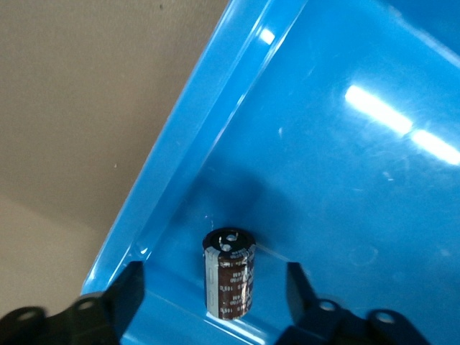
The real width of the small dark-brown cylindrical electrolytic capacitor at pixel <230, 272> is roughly 3 centimetres.
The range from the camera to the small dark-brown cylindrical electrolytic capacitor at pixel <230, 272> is 15 centimetres.
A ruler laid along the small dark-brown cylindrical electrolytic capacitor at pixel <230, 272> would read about 5 centimetres.
